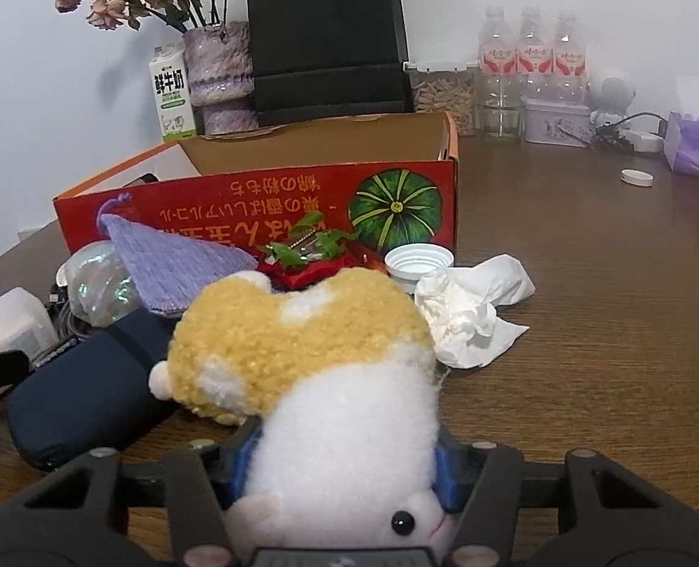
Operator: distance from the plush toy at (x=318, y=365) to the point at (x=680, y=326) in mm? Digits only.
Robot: 218
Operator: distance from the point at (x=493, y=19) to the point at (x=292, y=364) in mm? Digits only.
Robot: 748
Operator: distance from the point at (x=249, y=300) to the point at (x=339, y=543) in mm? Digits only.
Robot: 91
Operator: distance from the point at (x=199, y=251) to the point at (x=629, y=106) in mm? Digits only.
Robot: 744
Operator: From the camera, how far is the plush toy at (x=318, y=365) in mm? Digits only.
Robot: 131
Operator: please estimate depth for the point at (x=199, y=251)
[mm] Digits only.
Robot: 257
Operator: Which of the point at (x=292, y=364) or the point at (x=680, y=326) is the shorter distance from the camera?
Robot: point at (x=292, y=364)
